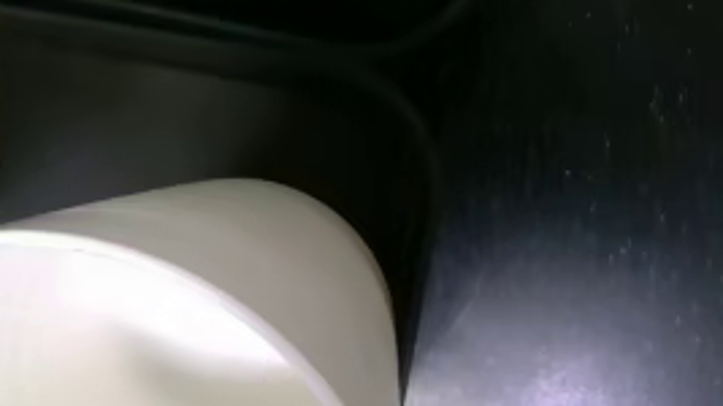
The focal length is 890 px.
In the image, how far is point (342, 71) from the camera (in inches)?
7.37

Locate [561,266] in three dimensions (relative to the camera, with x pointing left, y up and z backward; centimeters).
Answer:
(-4.2, -1.4, -18.6)

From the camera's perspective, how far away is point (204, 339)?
0.529 ft

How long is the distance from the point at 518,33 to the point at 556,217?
38 millimetres

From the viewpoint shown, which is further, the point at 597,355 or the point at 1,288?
the point at 597,355

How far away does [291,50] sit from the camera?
7.34 inches

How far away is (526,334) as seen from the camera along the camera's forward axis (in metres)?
0.189

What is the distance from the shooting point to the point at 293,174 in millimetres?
191

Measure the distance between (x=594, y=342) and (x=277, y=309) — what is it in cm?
10.9

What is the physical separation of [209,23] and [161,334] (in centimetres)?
6.5

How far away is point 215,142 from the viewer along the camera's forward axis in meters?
0.194

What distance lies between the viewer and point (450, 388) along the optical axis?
0.193 metres

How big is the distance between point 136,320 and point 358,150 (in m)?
0.060

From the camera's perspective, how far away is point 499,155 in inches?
7.29

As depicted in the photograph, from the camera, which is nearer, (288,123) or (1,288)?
(1,288)

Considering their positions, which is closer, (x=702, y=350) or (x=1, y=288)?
(x=1, y=288)

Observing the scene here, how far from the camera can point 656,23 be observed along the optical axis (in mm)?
176

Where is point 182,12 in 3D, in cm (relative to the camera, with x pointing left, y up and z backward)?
(3.6, 3.8, -18.5)

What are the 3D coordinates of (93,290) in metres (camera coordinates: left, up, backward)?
(0.044, -0.015, -0.148)

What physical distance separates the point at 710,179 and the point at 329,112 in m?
0.080
